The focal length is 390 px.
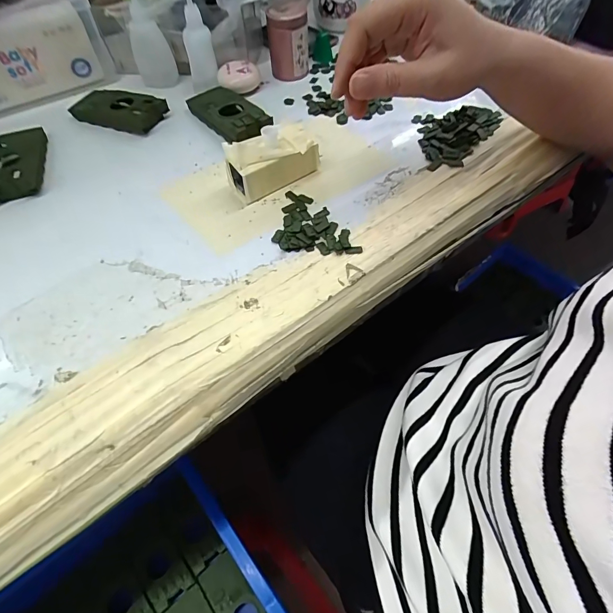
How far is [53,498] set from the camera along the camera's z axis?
222mm

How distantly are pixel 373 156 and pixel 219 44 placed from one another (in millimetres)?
234

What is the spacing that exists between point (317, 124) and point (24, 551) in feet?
1.380

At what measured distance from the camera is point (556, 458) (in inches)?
6.22

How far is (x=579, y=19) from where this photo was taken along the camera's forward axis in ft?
1.454

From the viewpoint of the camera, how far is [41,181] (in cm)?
36.6

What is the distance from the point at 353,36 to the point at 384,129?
163mm

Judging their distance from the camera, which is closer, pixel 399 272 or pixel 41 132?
pixel 399 272

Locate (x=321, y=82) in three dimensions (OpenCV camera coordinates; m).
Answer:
(0.018, -0.265, 0.458)

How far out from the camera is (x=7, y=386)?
260 millimetres

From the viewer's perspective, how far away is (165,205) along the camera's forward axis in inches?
13.41

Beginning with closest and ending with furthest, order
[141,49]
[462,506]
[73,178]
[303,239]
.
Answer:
1. [462,506]
2. [303,239]
3. [73,178]
4. [141,49]

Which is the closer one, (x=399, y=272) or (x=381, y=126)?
(x=399, y=272)

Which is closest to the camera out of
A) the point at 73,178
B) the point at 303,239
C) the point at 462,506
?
the point at 462,506

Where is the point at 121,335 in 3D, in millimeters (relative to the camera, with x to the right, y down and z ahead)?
(-133, 21, 277)

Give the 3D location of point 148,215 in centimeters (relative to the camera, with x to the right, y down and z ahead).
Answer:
(-13.8, -8.0, 33.8)

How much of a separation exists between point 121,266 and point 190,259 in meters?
0.056

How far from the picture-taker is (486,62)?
0.860 ft

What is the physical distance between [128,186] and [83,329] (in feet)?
0.490

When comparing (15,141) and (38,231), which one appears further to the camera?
(15,141)

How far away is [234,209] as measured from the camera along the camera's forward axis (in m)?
0.344

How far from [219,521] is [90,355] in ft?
0.817

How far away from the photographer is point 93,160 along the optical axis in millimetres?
393
